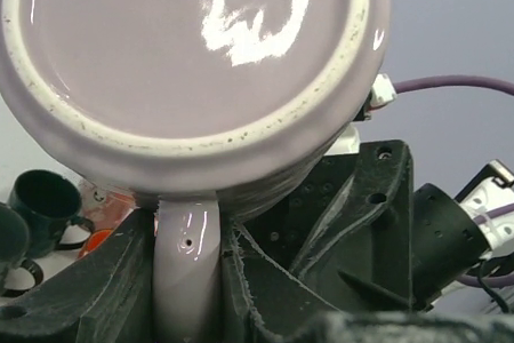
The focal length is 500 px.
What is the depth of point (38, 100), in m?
0.112
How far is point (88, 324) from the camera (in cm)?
7.0
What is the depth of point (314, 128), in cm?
11.0
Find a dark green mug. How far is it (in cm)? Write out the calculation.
Location: (43, 199)
Endpoints: (35, 171), (63, 249)
Size in the image = √((63 - 35)² + (249 - 171)²) = 83 px
Actual size ≈ 11.3 cm
Distance from the camera = focal length · actual size / size in the image = 500 · 11.3 / 83 = 68.1 cm
